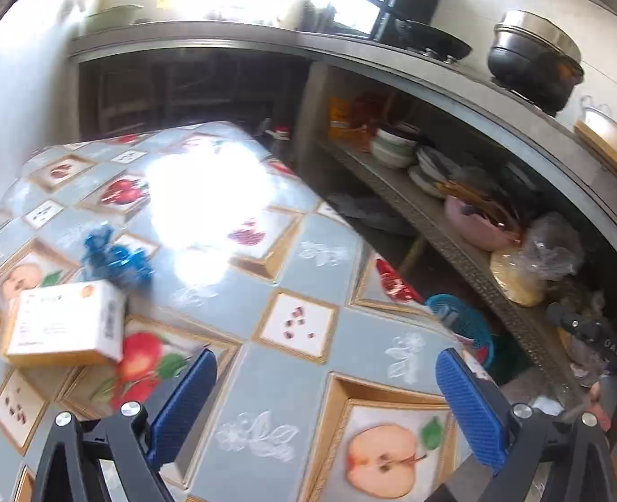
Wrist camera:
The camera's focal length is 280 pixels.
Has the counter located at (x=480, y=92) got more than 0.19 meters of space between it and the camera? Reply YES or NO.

YES

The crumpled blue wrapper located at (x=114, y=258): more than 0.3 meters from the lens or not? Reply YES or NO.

NO

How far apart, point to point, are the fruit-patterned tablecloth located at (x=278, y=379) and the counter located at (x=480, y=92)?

0.635 meters

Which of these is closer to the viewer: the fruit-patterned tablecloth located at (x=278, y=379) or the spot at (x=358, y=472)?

the spot at (x=358, y=472)

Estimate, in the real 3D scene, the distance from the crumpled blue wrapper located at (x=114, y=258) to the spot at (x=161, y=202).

0.149 meters

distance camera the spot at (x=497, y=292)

0.569 meters

